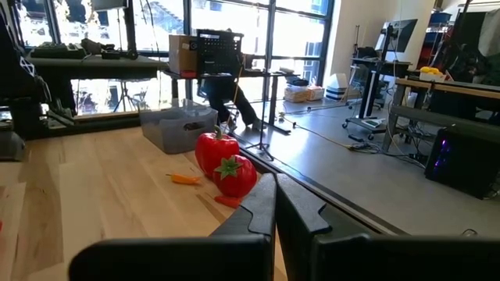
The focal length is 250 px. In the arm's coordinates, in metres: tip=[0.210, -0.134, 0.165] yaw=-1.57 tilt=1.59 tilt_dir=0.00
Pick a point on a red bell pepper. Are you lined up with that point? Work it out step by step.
Red bell pepper: at (217, 147)
Going straight down, the gripper lands: below the image
Offset right in the image ≈ -0.070 m
Offset up in the image ≈ 0.324 m
Image right, in the arm's axes = (cos(yaw), sin(yaw)) = (cos(-1.57), sin(-1.57)) = (0.001, -1.000)
Image up, in the arm's axes = (-sin(yaw), cos(yaw)) = (1.000, 0.001)
Move = offset right × image right + offset up × image up = -0.070 × (0.001, -1.000) + 0.324 × (1.000, 0.001) = (0.324, 0.070) m
Target = tip + move = (0.210, -0.134) + (0.324, 0.070) = (0.534, -0.064) m
Distance to move = √(0.324² + 0.070²) = 0.331 m
Lined up (within 0.02 m)? 0.331 ≥ 0.02, so no
